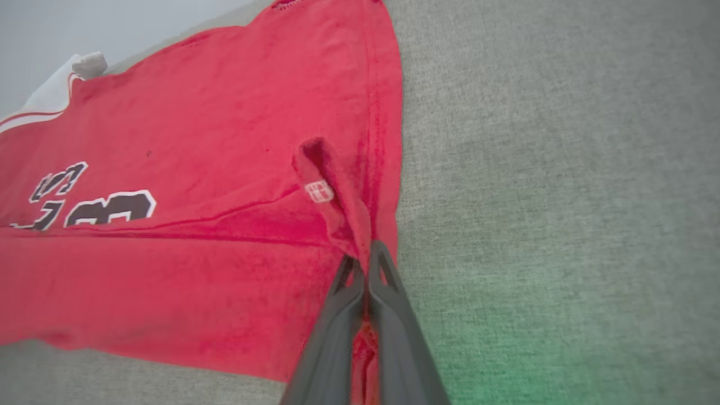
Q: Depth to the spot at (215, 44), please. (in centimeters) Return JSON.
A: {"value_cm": 19.8}
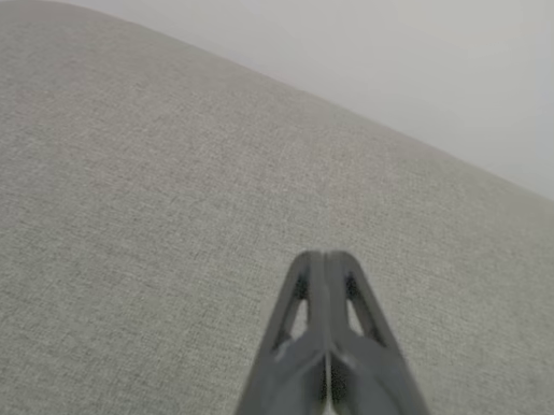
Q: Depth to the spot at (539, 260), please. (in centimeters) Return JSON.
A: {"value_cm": 36.9}
